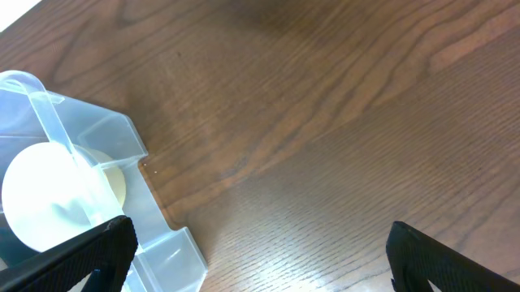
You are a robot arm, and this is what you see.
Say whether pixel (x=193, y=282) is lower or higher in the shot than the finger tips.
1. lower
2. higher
1
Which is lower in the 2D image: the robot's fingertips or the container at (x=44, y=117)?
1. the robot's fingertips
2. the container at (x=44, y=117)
1
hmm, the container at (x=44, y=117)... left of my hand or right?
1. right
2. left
2
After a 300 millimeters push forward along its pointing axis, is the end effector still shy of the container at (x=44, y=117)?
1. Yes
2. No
2
